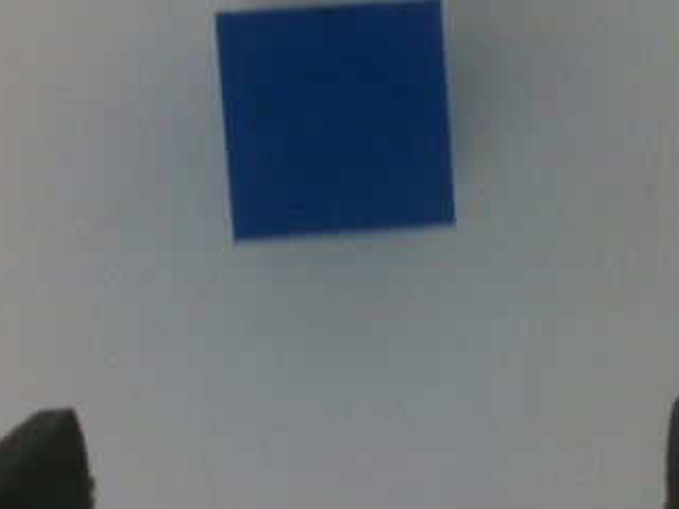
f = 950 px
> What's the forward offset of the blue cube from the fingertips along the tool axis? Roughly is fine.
10 cm
